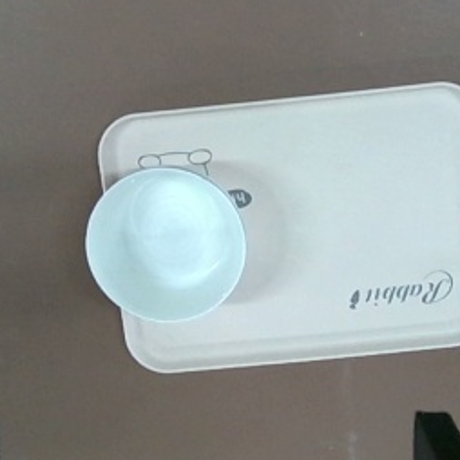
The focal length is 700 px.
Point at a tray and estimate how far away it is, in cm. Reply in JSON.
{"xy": [359, 189], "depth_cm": 56.9}
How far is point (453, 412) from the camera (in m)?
0.601
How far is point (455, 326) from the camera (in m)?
0.587
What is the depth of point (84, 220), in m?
0.579
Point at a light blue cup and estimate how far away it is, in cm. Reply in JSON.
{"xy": [165, 230], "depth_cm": 56.1}
